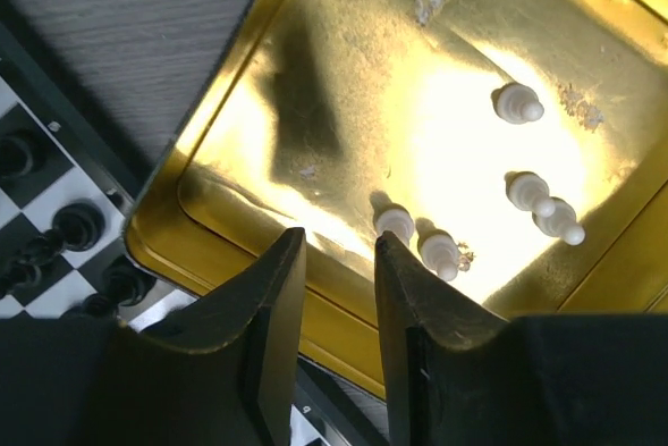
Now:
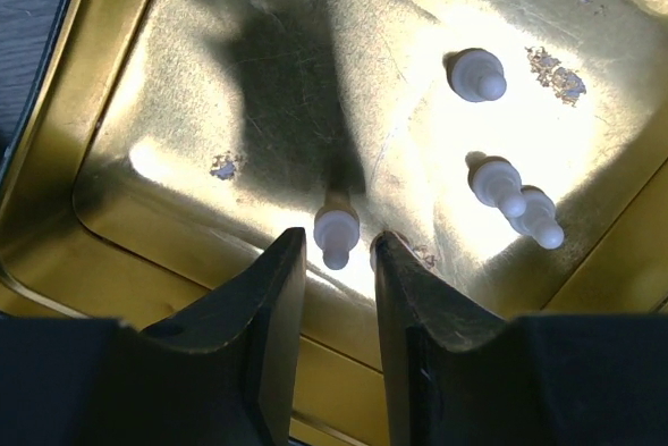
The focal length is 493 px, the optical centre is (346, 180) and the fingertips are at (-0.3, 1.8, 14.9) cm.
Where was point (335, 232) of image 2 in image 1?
[396, 225]
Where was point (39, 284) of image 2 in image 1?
[162, 250]
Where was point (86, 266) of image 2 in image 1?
[189, 241]
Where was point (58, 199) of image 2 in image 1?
[168, 190]
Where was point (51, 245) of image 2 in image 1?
[165, 224]
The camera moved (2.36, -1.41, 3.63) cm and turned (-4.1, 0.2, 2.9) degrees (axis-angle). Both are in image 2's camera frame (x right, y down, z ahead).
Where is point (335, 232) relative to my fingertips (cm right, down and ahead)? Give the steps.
In image 1: (396, 225)
Lens distortion: small
Corrected for the turn = (396, 225) rotated by (4.1, -0.2, -2.9) degrees = (395, 187)
Shift in x = 395 - 335 = 60 px
Pixels from centre = 395 - 346 = 49 px
Depth = (focal length * move right - pixels from centre * move ahead) / shift = (493 * 2.36 - 49 * 3.63) / 60 = (1163.48 - 177.87) / 60 = 985.61 / 60 = 16.4 cm
Right of the camera = (x - centre x) * depth / focal length = (335 - 346) * 16.4 / 493 = -0.4 cm
Down from the camera = (y - centre y) * depth / focal length = (232 - 180) * 16.4 / 493 = 1.7 cm
From the fingertips = (right, down, depth) - fingertips = (-0.4, 1.7, 16.4) - (-0.3, 1.8, 14.9) = (-0.1, -0.1, 1.5) cm
Would closing now pinch that exact spot? maybe
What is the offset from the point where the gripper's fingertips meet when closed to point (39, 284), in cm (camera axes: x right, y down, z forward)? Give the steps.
In image 1: (162, 250)
Lens distortion: small
Corrected for the turn = (162, 250) rotated by (4.1, -0.2, -2.9) degrees = (164, 224)
Shift in x = 164 - 39 = 125 px
Pixels from centre = 164 - 346 = -182 px
Depth = (focal length * move right - pixels from centre * move ahead) / shift = (493 * 2.36 - (-182) * 3.63) / 125 = (1163.48 - (-660.66)) / 125 = 1824.14 / 125 = 14.6 cm
Right of the camera = (x - centre x) * depth / focal length = (39 - 346) * 14.6 / 493 = -9.1 cm
Down from the camera = (y - centre y) * depth / focal length = (284 - 180) * 14.6 / 493 = 3.1 cm
From the fingertips = (right, down, depth) - fingertips = (-9.1, 3.1, 14.6) - (-0.3, 1.8, 14.9) = (-8.8, 1.3, -0.3) cm
Would closing now pinch that exact spot? no
